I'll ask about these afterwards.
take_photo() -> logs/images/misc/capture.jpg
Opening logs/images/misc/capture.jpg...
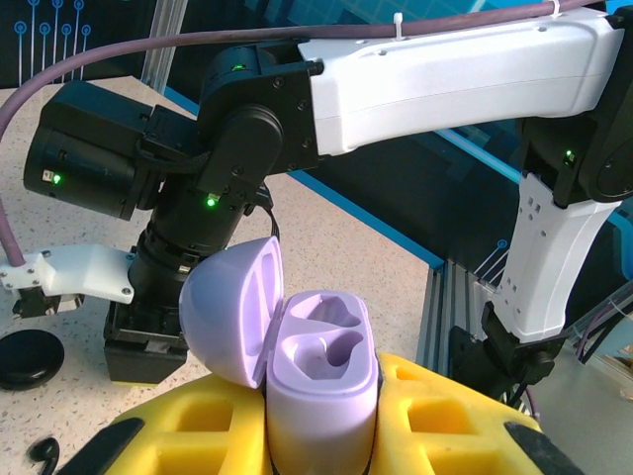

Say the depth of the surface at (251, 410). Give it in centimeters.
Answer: 6.6
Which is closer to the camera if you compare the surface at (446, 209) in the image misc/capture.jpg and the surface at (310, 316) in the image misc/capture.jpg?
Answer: surface at (310, 316) in the image misc/capture.jpg
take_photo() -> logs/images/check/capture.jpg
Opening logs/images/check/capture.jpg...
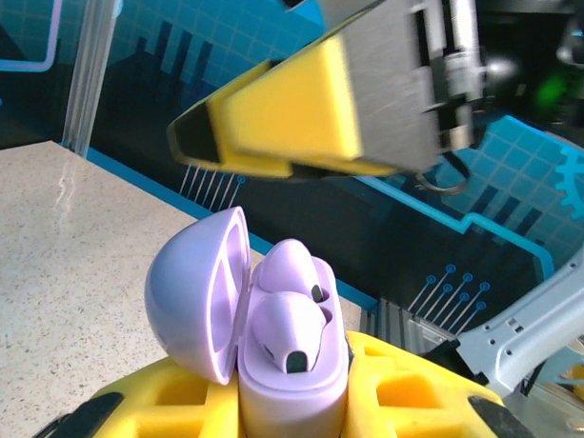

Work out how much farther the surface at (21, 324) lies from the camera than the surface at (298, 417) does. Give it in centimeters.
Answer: 33.0
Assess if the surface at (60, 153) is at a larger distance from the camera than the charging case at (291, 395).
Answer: Yes
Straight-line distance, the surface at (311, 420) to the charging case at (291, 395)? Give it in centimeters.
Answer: 0.7
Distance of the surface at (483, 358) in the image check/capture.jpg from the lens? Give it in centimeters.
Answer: 39.5
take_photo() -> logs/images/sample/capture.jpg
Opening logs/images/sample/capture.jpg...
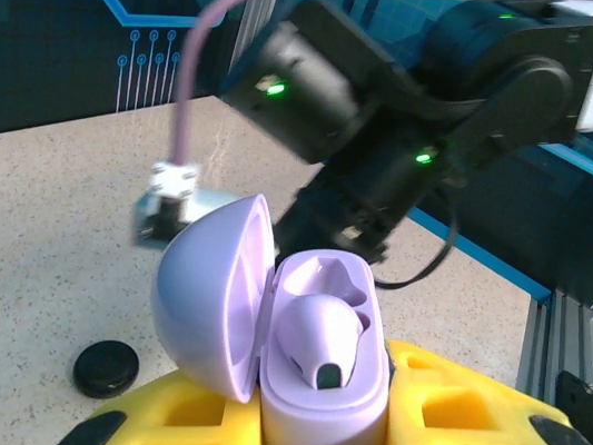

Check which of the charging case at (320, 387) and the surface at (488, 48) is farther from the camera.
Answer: surface at (488, 48)
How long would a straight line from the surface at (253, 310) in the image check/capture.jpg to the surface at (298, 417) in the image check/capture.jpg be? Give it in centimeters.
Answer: 2.1
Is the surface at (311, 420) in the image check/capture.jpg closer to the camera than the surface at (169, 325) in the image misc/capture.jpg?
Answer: Yes
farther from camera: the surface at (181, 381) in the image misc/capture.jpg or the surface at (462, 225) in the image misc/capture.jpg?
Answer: surface at (462, 225) in the image misc/capture.jpg
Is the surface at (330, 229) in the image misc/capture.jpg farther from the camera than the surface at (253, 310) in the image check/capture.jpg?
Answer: Yes
